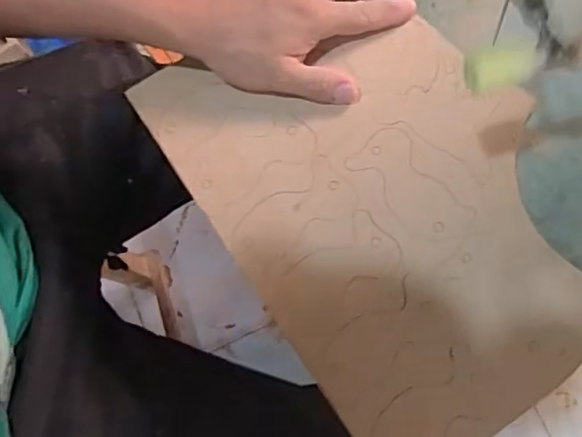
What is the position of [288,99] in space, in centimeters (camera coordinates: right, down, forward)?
(0.0, -9.1, 43.8)

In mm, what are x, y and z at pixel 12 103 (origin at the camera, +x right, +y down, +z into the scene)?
(-242, -102, 551)

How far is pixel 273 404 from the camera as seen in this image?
524mm

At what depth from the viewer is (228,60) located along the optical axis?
0.423 metres

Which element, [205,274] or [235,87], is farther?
[205,274]

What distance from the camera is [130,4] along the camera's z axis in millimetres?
410

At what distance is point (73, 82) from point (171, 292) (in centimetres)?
64.3

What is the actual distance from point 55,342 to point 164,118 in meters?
0.212

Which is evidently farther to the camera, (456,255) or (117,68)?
(117,68)

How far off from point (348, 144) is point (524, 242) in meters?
0.147

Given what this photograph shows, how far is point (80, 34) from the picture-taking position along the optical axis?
1.391 feet

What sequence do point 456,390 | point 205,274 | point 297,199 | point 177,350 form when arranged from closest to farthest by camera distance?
point 456,390 < point 297,199 < point 177,350 < point 205,274

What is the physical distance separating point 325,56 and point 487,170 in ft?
0.506

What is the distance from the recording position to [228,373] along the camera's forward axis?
21.55 inches

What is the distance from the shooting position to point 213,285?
114.7cm

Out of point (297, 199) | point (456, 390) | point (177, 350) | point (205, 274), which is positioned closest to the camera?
point (456, 390)

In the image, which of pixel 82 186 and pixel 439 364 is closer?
pixel 439 364

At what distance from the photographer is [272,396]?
53.3cm

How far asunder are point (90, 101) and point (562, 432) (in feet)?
3.002

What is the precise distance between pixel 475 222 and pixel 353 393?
0.479 feet

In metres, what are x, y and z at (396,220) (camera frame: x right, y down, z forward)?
(0.077, 0.002, 0.401)

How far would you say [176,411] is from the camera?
49.3 centimetres

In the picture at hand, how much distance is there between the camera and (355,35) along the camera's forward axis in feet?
1.429
